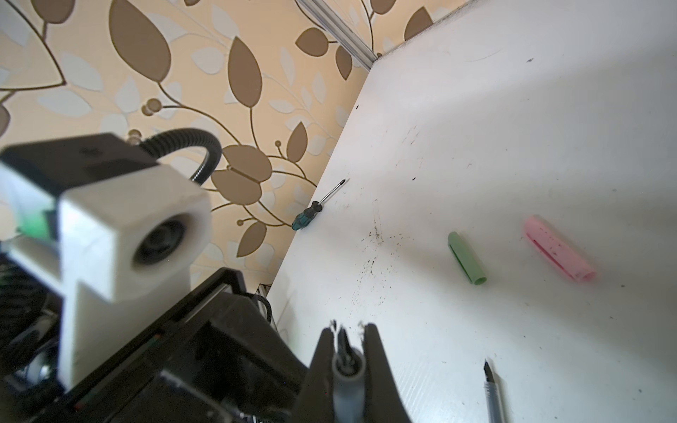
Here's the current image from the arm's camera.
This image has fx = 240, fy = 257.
pixel (193, 360) camera range	110 mm
pixel (273, 293) camera distance	620 mm
depth of pixel (241, 124)	623 mm
real distance pixel (241, 124) to pixel (193, 360)	615 mm
farther from lens, pixel (508, 325) or pixel (379, 29)	pixel (379, 29)
depth of pixel (157, 341)	106 mm
pixel (292, 245) distance from viewpoint	637 mm
pixel (273, 293) to pixel (157, 341) straight line	548 mm
